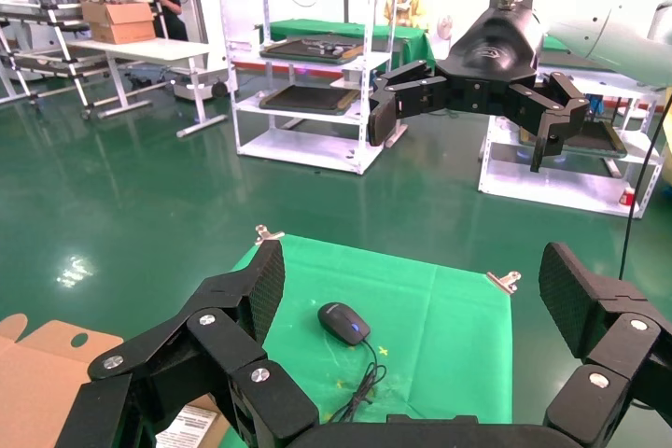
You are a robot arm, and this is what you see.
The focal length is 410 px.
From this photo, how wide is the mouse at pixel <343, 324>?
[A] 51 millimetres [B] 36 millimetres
A

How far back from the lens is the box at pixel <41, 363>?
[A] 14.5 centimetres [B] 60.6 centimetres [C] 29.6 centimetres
B

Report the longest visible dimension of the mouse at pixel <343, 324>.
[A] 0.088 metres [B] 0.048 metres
A

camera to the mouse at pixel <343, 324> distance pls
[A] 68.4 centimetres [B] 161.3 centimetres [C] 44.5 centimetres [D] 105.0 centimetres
A

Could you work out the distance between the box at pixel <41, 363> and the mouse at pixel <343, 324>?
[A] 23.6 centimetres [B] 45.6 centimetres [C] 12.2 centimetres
B

